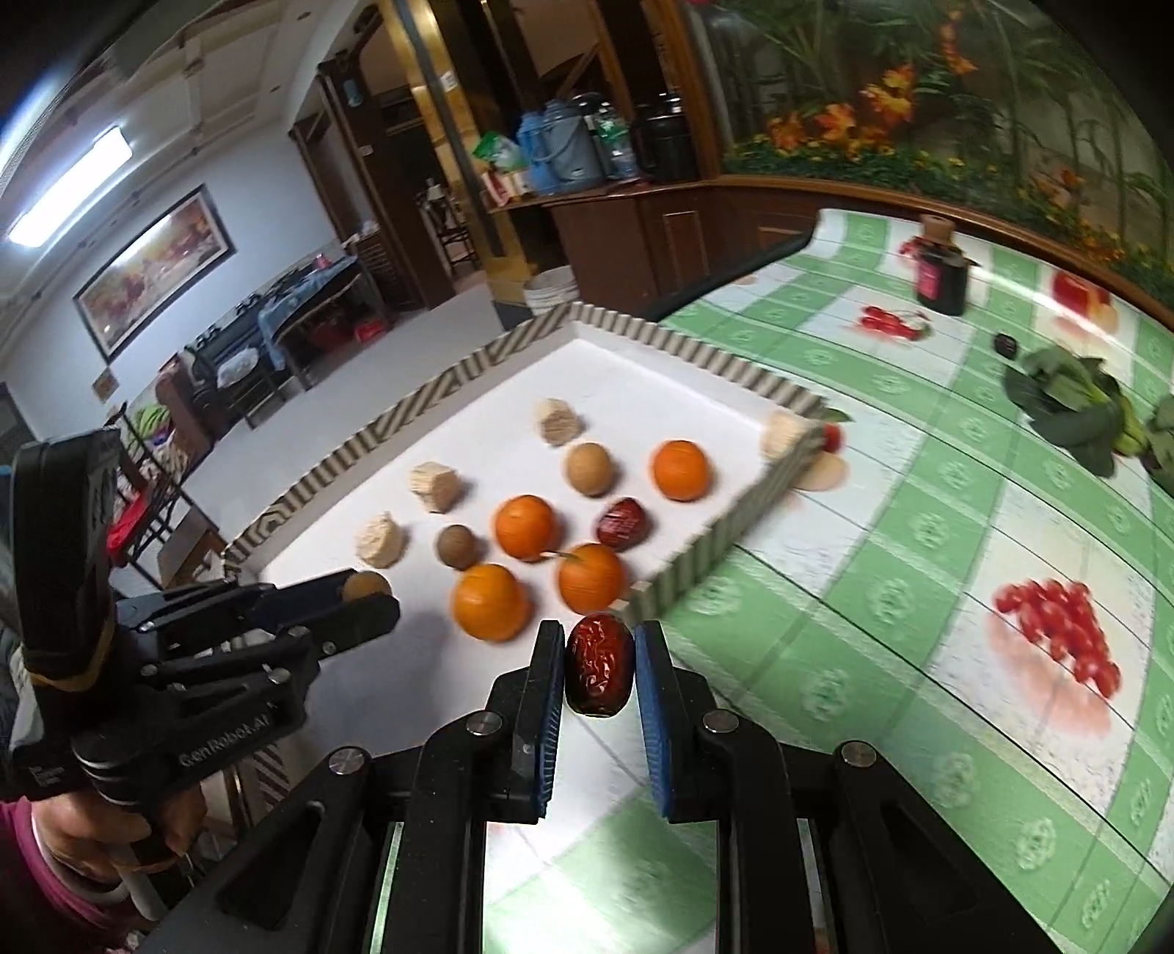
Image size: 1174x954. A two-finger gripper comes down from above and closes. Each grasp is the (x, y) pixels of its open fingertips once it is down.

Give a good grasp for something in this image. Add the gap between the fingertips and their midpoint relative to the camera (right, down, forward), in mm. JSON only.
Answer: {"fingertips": [[638, 482], [724, 475]], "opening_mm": 45, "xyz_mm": [46, -22, 228]}

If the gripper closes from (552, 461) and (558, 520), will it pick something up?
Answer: No

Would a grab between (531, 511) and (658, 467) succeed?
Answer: No

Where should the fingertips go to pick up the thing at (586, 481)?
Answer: [[549, 492], [633, 466]]

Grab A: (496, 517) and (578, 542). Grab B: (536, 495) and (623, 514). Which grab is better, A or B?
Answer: A

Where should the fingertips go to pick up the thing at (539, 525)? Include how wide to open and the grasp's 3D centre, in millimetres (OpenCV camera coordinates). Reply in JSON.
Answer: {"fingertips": [[484, 564], [577, 513]], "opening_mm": 53, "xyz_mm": [-30, 8, 225]}

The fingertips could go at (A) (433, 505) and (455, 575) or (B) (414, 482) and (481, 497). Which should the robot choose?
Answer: B

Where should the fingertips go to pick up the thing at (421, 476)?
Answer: [[406, 499], [484, 485]]

